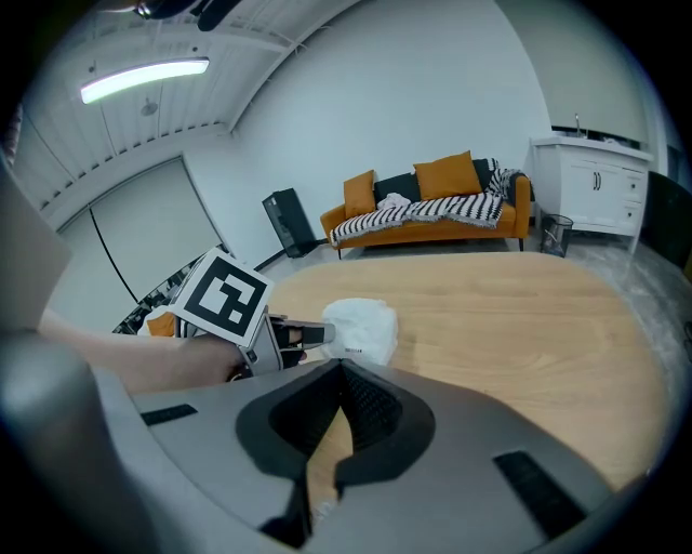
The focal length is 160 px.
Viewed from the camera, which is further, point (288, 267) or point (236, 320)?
point (288, 267)

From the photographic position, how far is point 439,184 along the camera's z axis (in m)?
1.139

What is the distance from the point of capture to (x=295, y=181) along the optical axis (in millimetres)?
2182

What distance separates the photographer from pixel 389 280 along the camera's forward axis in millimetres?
384

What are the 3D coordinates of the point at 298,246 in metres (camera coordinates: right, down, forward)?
(-0.665, -0.513, 2.487)

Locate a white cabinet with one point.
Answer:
(595, 177)

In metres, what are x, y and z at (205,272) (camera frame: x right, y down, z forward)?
(-0.112, -0.006, 0.112)

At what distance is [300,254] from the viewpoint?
2.545 metres

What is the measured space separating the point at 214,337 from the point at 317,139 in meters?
2.348

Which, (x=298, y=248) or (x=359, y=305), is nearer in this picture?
(x=359, y=305)

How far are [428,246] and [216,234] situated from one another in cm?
316.0

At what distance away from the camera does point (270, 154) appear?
6.791ft

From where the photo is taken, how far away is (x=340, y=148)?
1.608 m

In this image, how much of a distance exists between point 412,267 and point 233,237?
3000mm

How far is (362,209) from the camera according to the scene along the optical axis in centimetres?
160.5

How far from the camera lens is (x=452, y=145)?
1.054 m

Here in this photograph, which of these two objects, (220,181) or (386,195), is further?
(220,181)

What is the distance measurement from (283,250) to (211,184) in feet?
5.896
